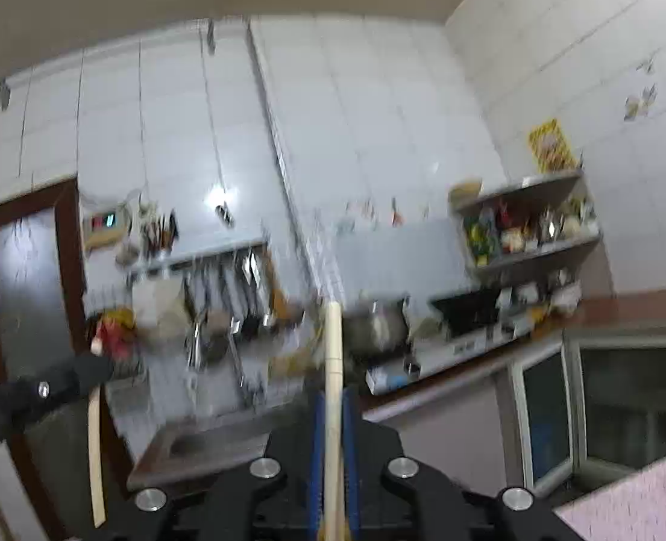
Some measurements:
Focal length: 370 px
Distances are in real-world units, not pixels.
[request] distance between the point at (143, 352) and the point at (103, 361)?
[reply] Going straight from the point at (143, 352) to the point at (103, 361) covers 1.36 metres.
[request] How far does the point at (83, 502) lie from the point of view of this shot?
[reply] The range from the camera to the point at (83, 502) is 1.13 metres.
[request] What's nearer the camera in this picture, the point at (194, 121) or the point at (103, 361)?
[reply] Measured from the camera, the closer of the point at (194, 121) and the point at (103, 361) is the point at (103, 361).
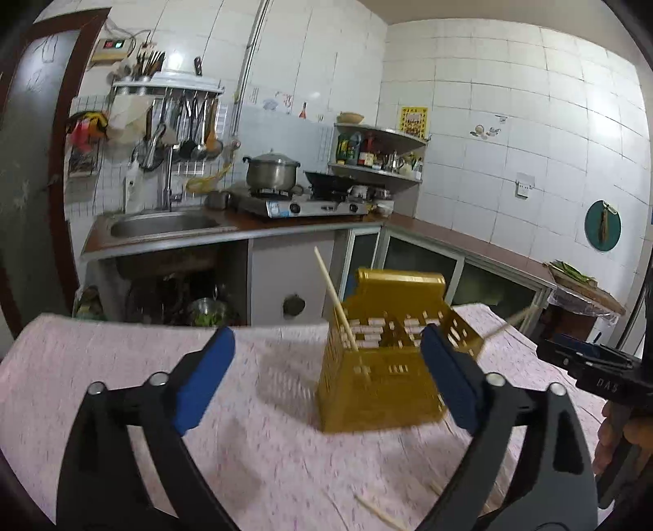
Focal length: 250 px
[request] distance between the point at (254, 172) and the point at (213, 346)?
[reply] Going straight from the point at (254, 172) to the point at (213, 346) covers 1.13 metres.
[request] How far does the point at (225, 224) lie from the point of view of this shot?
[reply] The range from the camera to the point at (225, 224) is 0.92 metres.
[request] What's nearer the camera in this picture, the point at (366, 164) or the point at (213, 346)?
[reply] Measured from the camera, the closer of the point at (366, 164) and the point at (213, 346) is the point at (213, 346).
